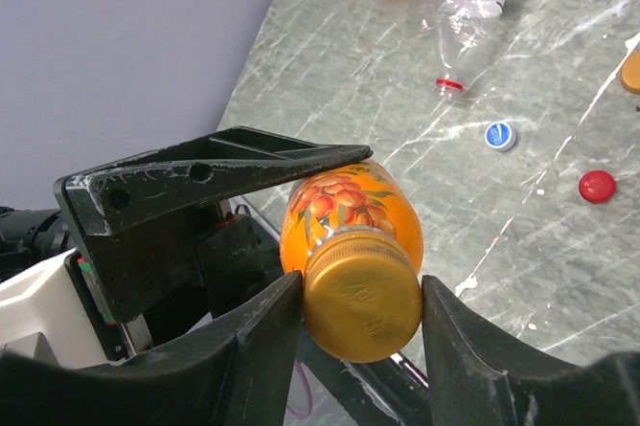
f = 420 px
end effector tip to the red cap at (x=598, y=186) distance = 0.338 m.
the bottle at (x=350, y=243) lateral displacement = Left: 0.003 m.
